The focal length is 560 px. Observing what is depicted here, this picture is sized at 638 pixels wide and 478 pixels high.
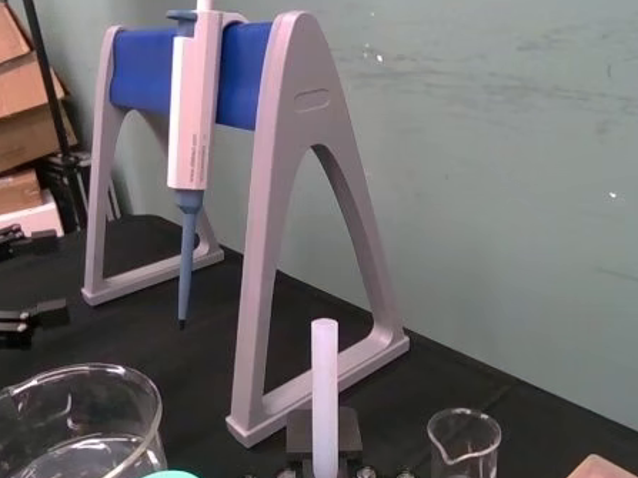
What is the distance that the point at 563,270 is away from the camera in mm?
669

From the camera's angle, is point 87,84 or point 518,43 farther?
point 87,84

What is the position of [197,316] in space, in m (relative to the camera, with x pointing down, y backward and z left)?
(0.076, -0.549, 0.119)

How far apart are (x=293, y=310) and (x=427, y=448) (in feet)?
0.688

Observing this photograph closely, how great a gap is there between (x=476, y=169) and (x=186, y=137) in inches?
17.29

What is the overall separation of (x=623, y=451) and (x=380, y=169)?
53.3cm

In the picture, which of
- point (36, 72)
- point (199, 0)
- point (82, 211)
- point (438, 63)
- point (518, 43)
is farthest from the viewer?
point (36, 72)

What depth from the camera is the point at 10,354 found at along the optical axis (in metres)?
0.505

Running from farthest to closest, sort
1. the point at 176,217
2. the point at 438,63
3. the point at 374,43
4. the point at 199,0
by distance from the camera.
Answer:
the point at 176,217
the point at 374,43
the point at 438,63
the point at 199,0

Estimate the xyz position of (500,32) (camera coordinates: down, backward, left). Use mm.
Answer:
(-229, -624, -200)

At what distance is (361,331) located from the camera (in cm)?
50.6

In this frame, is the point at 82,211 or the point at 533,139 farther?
the point at 82,211

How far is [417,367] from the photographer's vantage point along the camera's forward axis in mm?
453

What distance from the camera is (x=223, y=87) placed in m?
0.382

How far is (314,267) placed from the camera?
1026mm

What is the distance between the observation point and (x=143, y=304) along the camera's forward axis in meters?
0.574

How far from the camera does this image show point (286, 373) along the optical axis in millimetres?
461

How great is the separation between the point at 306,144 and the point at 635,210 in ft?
1.338

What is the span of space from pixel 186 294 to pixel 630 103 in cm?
45.8

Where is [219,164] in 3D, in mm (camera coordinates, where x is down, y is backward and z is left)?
(-159, -1190, 214)

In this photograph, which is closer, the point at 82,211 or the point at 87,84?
the point at 82,211

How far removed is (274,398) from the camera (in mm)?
405

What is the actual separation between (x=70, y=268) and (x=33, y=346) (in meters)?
0.168
